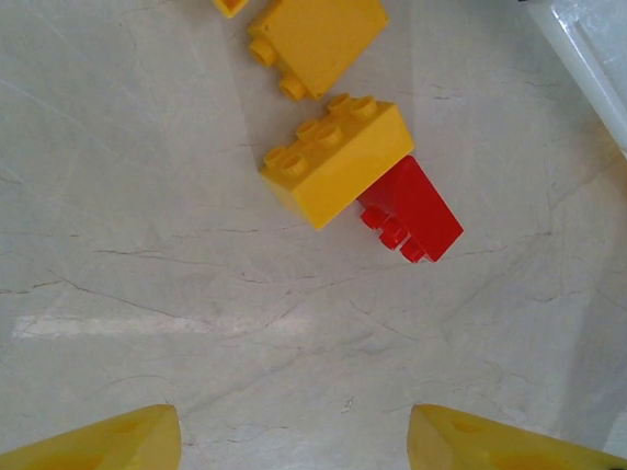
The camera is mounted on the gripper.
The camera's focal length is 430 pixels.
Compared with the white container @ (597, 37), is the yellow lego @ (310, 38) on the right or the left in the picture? Left.
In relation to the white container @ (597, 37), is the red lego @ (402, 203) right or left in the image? Left.
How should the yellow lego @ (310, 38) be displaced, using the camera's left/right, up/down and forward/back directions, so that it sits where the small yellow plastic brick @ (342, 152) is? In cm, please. 1.1 cm right, then 3.7 cm down, then 0.3 cm forward.
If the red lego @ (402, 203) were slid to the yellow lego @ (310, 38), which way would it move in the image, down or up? Up.
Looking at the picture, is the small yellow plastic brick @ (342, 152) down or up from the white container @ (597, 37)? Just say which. Down.
